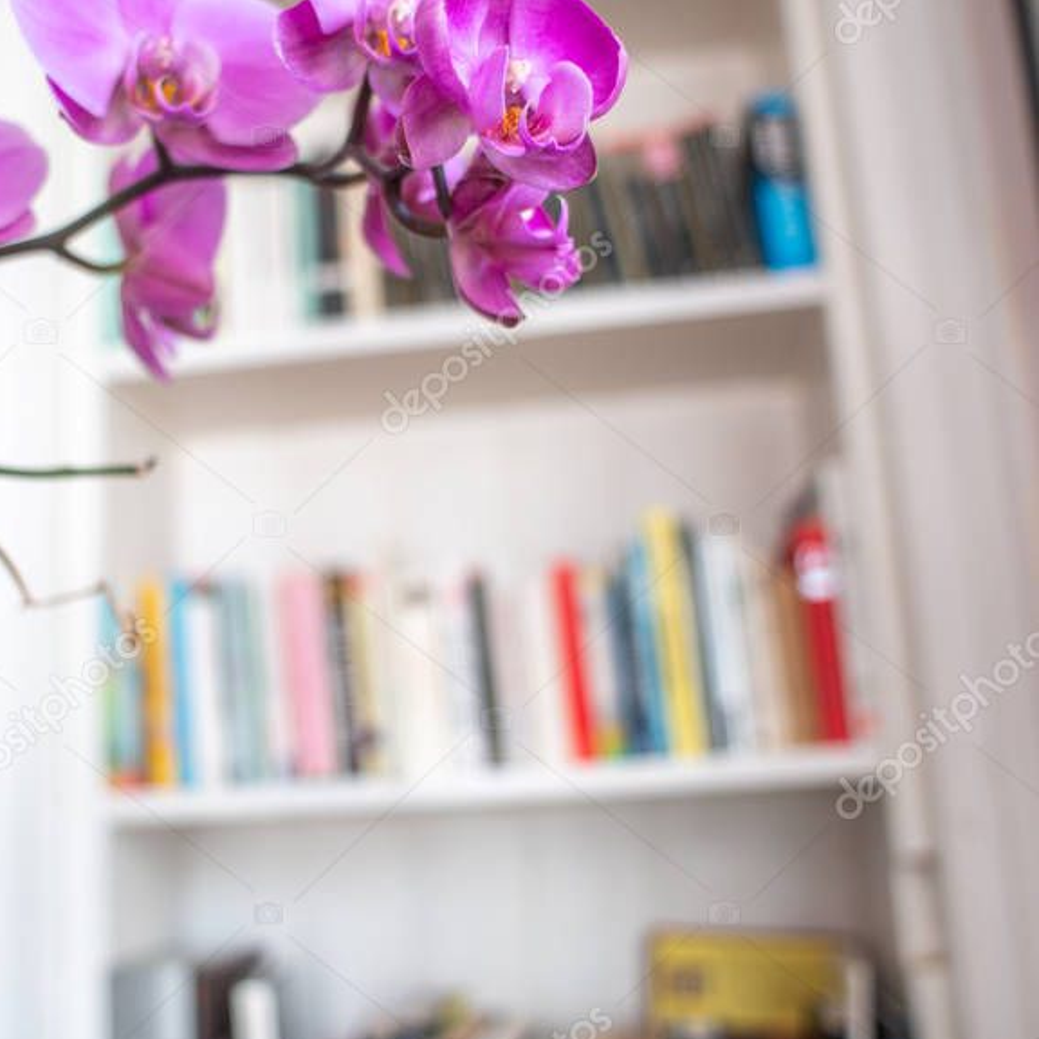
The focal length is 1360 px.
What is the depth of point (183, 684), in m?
1.335
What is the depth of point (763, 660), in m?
1.246
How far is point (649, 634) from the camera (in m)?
1.262
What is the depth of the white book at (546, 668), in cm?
128.1
